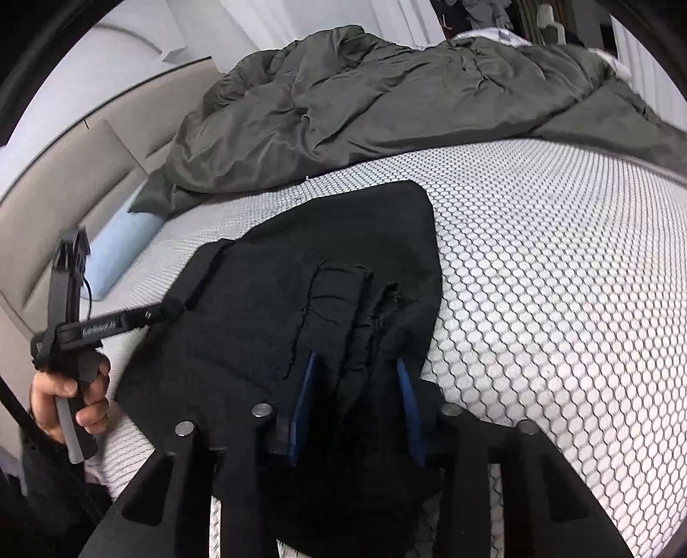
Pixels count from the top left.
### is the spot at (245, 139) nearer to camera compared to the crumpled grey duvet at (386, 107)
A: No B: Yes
A

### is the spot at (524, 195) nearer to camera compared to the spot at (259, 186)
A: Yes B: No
A

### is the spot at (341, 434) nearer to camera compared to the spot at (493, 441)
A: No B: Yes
A

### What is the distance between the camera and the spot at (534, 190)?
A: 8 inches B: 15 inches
A

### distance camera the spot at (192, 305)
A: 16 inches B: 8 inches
B

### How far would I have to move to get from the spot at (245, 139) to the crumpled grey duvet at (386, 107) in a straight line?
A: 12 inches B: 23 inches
A

